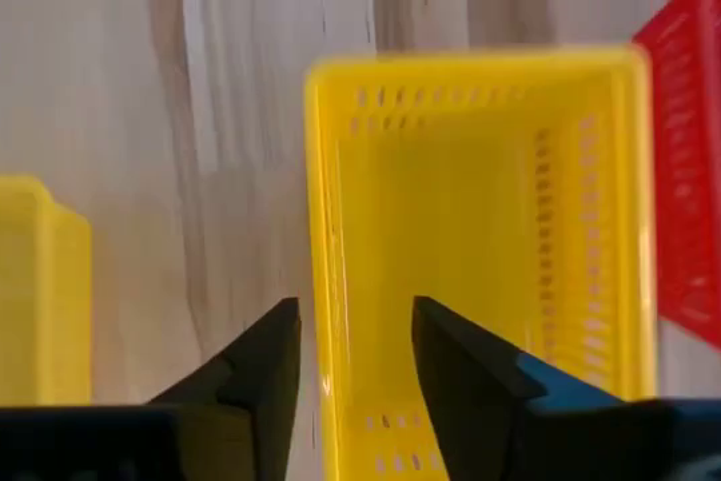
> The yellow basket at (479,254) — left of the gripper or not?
no
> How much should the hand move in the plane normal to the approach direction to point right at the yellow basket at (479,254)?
right by 6.7 centimeters, down by 2.1 centimeters
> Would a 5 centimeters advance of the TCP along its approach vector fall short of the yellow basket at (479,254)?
yes
